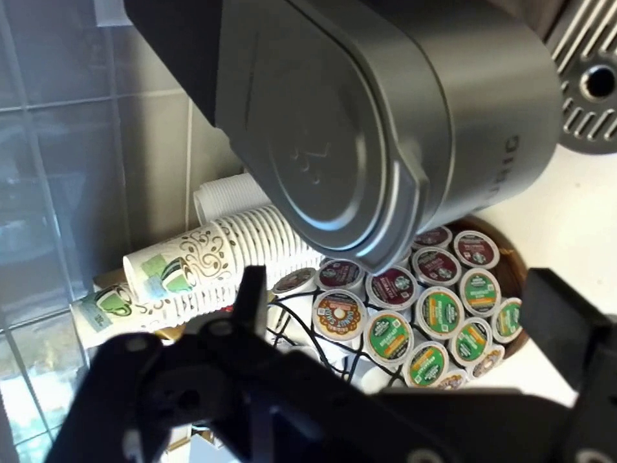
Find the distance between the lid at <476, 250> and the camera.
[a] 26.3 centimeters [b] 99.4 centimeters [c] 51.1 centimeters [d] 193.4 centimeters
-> c
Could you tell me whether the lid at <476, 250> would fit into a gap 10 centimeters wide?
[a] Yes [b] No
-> a
